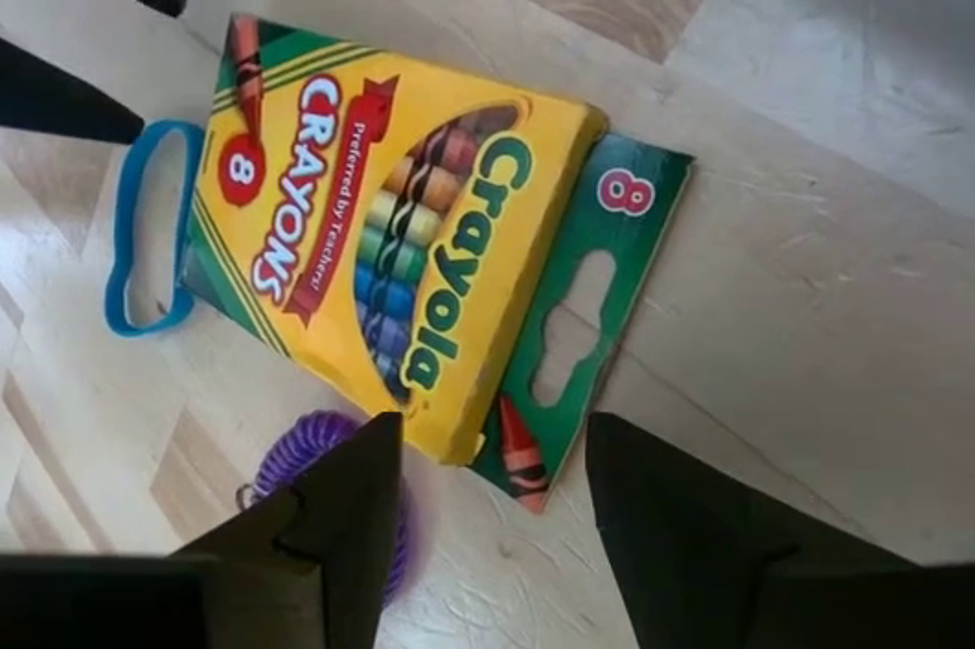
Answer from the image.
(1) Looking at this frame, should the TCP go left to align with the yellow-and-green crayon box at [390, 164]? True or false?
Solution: True
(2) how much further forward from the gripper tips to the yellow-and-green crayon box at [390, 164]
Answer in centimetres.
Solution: 2.8 cm
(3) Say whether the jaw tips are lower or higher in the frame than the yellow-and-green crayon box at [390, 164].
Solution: Lower
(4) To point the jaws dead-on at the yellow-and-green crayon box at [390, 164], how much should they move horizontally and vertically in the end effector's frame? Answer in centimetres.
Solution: 2.0 cm left, 4.5 cm up
